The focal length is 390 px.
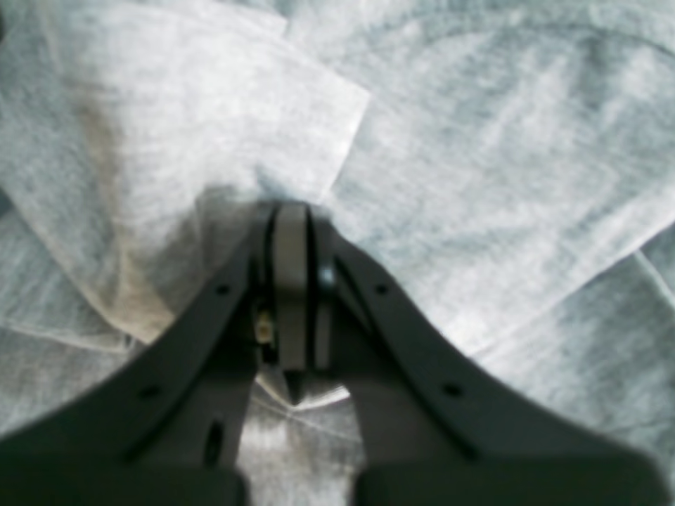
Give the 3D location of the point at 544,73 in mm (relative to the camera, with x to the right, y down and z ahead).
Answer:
(58, -51, 114)

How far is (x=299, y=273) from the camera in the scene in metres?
0.087

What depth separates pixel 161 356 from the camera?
0.063 meters

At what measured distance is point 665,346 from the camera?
0.123 meters

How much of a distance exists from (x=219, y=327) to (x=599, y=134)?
0.119m

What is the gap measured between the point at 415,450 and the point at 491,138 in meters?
0.092

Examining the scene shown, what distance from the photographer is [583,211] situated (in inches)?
4.78

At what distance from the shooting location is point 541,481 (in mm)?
42

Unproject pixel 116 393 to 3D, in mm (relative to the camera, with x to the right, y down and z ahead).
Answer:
(-34, 21, 55)

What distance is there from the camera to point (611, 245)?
0.119 metres

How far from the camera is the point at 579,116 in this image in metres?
0.118

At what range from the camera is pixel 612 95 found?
115 millimetres

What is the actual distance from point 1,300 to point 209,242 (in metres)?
0.076

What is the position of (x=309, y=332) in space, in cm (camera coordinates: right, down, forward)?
(-0.7, 1.9, 9.3)

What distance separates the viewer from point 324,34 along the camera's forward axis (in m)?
0.111

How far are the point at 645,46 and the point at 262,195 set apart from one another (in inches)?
4.46

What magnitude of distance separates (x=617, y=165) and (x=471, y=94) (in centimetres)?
4.8

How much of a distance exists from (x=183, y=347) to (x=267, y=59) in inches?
3.31
